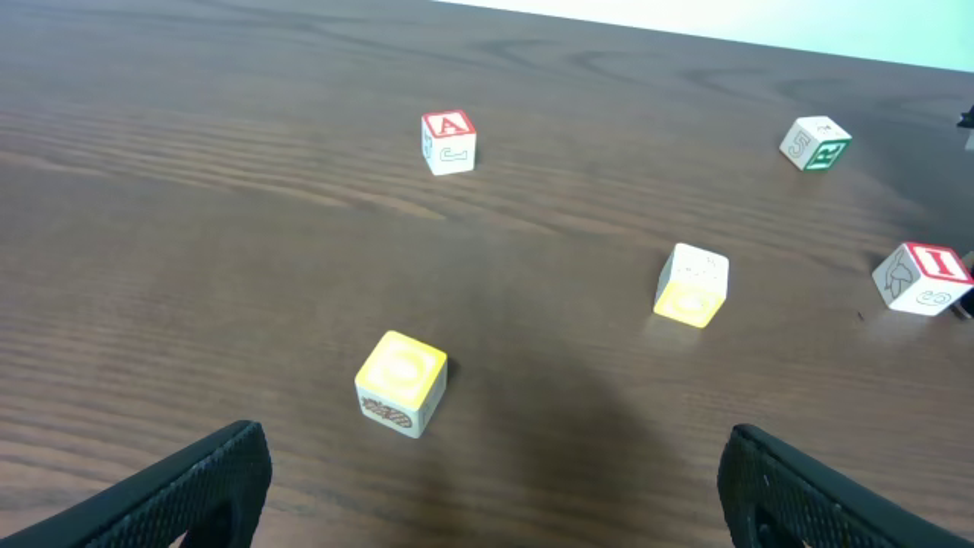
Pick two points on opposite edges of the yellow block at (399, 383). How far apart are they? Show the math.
Real size ≈ 4.1 cm
Edge pixels: (380, 423), (421, 341)
Size in pixels = sqrt((421 - 380)^2 + (423 - 341)^2) = 92 px
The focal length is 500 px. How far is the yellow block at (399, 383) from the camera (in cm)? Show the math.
Depth = focal length * real size / size in pixels = 500 * 4.1 / 92 = 22.3 cm
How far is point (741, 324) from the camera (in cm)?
28.1
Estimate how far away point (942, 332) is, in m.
0.290
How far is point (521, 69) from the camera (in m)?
0.455
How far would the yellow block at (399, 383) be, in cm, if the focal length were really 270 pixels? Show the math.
Depth = focal length * real size / size in pixels = 270 * 4.1 / 92 = 12.0 cm
